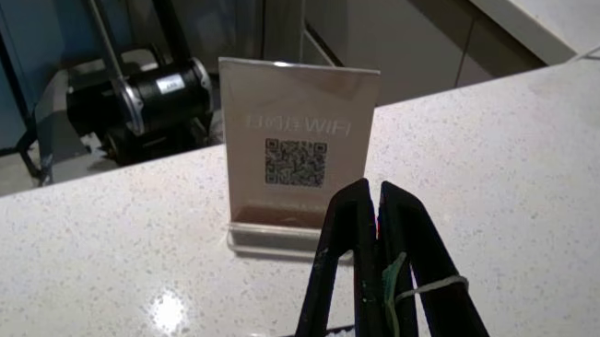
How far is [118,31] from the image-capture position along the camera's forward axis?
70.86 inches

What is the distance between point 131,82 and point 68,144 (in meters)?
0.315

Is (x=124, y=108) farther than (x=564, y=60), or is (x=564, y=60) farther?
(x=124, y=108)

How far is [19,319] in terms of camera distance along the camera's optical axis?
0.420m

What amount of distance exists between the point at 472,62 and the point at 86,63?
125.0 centimetres

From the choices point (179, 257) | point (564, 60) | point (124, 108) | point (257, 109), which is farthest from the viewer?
point (124, 108)

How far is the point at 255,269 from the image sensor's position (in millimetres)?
461

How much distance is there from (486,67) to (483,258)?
19.72 inches

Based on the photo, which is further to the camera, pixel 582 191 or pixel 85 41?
pixel 85 41

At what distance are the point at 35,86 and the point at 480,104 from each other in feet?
4.971

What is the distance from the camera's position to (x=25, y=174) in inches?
68.63

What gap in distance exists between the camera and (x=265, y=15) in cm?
178.4

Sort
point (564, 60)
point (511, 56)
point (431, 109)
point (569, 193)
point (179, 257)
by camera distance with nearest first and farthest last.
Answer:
point (179, 257), point (569, 193), point (431, 109), point (564, 60), point (511, 56)

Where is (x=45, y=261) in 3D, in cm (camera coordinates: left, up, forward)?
(19.3, -7.1, 46.0)

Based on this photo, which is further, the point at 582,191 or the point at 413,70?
the point at 413,70

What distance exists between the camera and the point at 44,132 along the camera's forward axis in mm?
1522

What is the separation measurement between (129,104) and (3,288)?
83.8 centimetres

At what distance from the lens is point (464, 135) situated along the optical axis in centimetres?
58.8

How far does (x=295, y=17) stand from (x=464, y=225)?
117.0 cm

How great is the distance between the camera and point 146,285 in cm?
44.6

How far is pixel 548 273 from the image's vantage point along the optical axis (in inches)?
18.36

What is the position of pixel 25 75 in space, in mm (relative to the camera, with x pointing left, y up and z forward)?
(773, 257, 1763)

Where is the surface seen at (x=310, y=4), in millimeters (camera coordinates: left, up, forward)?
(-27, 388, 1483)
